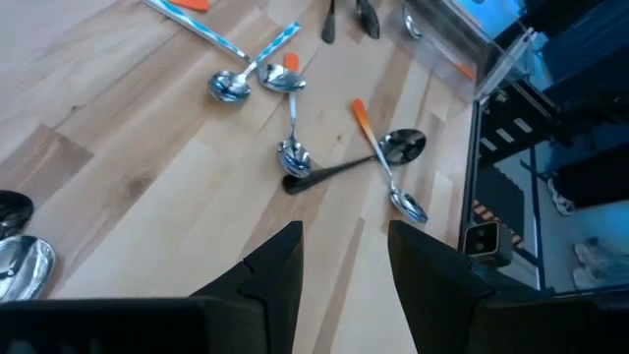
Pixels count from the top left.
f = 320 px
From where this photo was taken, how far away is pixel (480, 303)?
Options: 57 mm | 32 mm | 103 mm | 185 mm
57 mm
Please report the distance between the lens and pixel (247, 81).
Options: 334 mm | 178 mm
334 mm
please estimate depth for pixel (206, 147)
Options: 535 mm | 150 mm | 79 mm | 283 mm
283 mm
